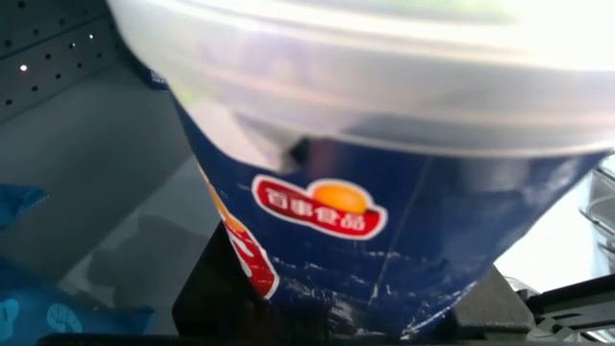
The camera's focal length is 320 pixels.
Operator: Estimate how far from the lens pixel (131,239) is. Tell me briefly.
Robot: Depth: 26.8 cm.
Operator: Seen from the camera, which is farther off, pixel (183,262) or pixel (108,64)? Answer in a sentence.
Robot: Pixel (108,64) is farther.
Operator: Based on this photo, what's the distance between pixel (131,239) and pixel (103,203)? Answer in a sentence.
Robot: That's roughly 4.5 cm.
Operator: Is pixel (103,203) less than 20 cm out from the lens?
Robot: No.
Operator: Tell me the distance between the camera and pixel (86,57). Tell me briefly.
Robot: About 34.2 cm.
